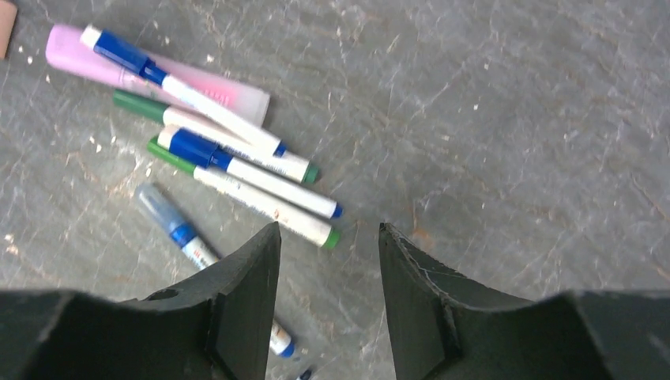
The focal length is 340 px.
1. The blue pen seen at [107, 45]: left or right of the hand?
Left
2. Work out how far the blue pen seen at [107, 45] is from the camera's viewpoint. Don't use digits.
Seventeen centimetres
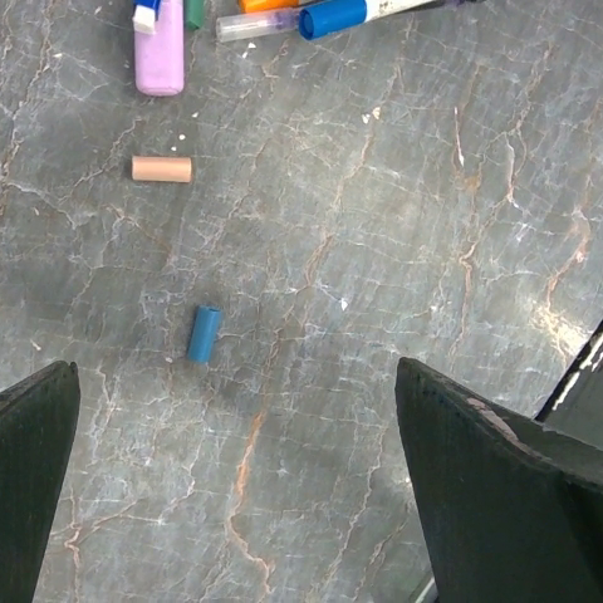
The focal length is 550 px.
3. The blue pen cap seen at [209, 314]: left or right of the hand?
Left
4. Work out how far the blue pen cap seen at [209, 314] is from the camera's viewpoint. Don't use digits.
Thirty centimetres
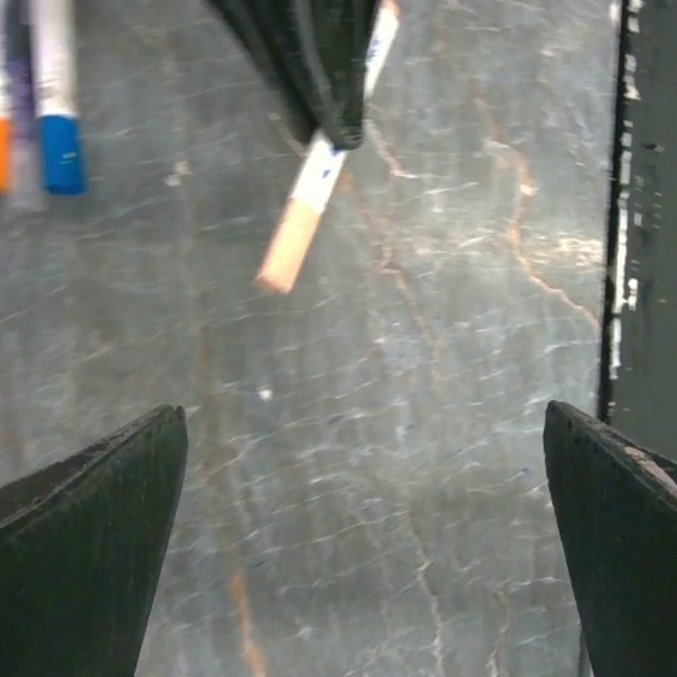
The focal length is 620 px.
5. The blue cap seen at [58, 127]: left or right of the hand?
Left
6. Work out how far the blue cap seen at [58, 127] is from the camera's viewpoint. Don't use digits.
Twenty-six centimetres
